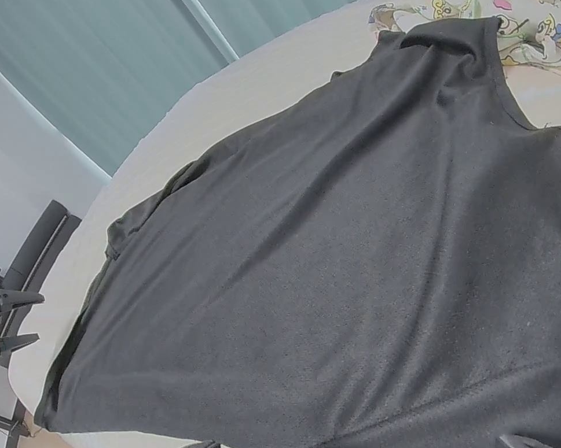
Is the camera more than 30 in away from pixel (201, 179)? no
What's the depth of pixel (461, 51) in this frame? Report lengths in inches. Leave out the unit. 9.6
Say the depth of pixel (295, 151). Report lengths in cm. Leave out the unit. 32.0
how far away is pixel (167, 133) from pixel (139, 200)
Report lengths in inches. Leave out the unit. 16.9
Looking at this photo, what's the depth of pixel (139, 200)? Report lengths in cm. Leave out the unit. 63.0
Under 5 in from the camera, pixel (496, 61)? no
